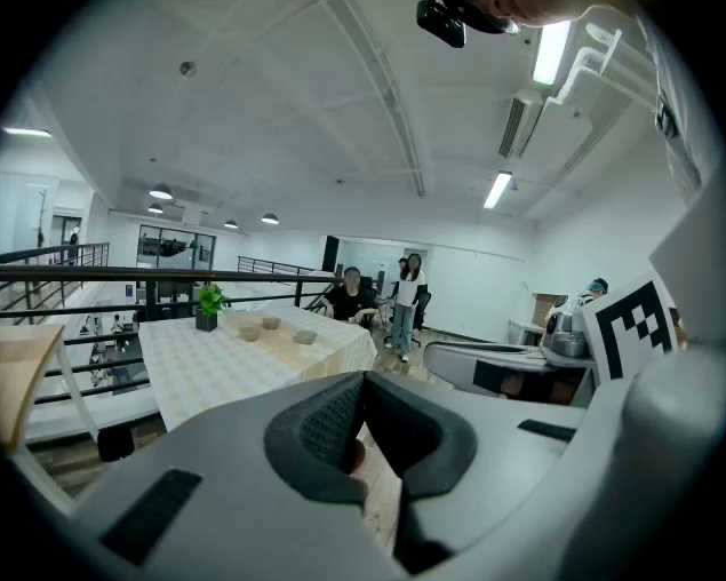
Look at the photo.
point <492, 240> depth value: 351cm
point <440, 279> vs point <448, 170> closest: point <448, 170>
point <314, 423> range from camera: 6cm
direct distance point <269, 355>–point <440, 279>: 414cm
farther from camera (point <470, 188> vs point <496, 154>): point <470, 188>
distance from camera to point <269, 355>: 73cm
